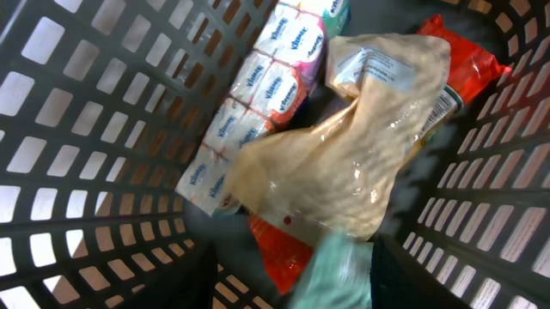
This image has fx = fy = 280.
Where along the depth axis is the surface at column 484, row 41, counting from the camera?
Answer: ~25.8 cm.
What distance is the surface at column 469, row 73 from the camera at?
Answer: ~22.8 cm.
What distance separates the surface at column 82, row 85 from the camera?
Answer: ~18.7 cm.
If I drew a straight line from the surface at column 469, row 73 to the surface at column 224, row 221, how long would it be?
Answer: ~26.5 cm.
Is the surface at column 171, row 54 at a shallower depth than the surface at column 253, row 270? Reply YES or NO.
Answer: YES.
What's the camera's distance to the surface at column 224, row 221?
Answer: ~29.8 cm.
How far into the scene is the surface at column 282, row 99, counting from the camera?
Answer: ~24.5 cm.
